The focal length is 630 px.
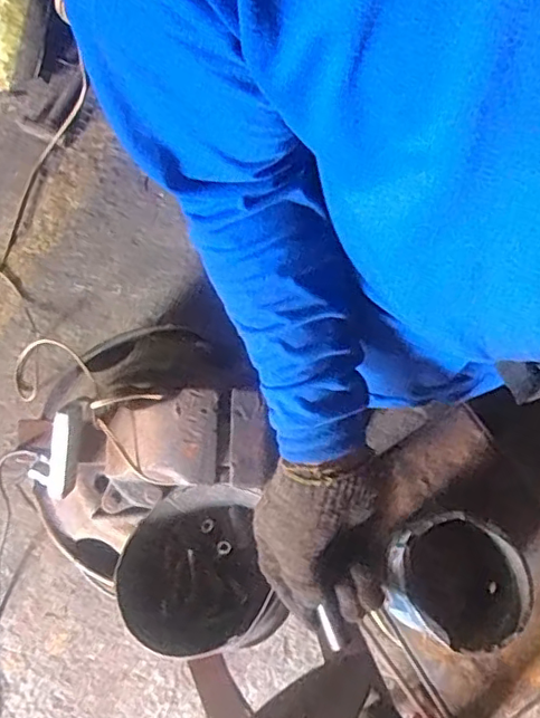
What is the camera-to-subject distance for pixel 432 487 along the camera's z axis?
1092mm

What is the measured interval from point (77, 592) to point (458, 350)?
45.74 inches

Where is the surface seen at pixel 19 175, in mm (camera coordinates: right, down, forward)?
(-642, -470, 1580)

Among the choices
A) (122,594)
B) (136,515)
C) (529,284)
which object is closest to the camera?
(529,284)

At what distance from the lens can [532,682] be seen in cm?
103.0

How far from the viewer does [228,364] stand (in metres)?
1.250

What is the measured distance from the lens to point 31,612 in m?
1.337

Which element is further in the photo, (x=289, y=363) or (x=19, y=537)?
(x=19, y=537)

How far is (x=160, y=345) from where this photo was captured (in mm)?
1236

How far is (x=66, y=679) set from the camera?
132.0cm

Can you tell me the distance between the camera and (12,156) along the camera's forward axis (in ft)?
5.255

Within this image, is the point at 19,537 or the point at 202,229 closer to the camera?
the point at 202,229

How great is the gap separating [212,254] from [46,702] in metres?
1.230

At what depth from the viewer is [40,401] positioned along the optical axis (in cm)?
144.0

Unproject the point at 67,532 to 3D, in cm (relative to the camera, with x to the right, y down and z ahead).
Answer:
(-37.7, 32.2, 117.0)

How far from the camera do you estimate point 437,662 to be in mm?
1031

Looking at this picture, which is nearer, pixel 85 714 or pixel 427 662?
pixel 427 662

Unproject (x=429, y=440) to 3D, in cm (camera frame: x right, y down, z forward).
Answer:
(27.7, 14.1, 110.0)

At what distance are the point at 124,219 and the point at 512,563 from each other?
1151mm

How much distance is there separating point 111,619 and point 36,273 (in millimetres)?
818

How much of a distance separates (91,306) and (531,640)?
112.3 centimetres

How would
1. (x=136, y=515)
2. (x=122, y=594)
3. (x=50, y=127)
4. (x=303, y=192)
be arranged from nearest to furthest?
1. (x=303, y=192)
2. (x=122, y=594)
3. (x=136, y=515)
4. (x=50, y=127)

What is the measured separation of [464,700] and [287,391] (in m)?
0.794
